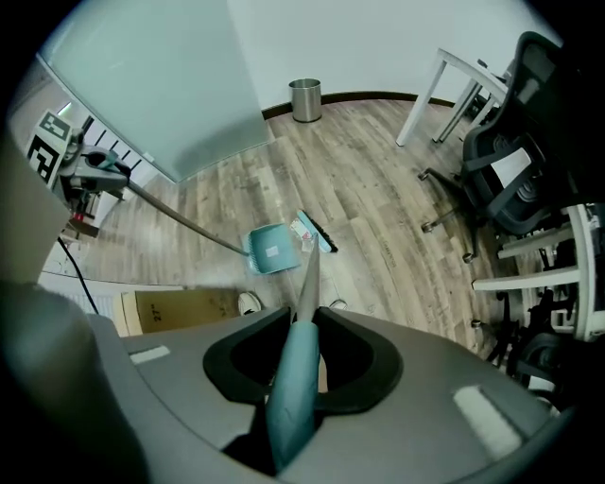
Estimate how far from the lens the pan is. No need to be exact. Answer: approx. 72 cm
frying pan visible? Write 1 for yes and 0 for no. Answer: 0
Depth reading at the surface at (423, 328)? No need to be exact. Answer: approx. 55 cm
delta depth the surface at (255, 170) vs the surface at (320, 302)? No need to be exact. Answer: approx. 22 cm
